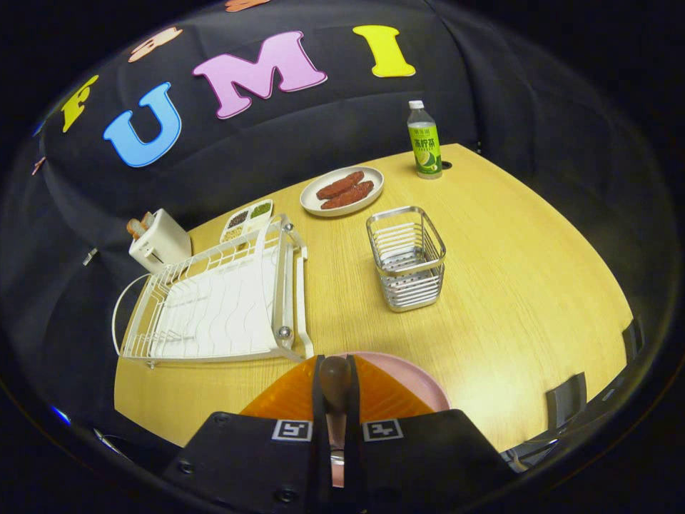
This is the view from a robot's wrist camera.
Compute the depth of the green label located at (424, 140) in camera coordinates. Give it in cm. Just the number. 40.3
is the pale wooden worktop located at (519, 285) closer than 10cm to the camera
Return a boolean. False
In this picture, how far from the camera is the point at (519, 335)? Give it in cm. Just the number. 20.9
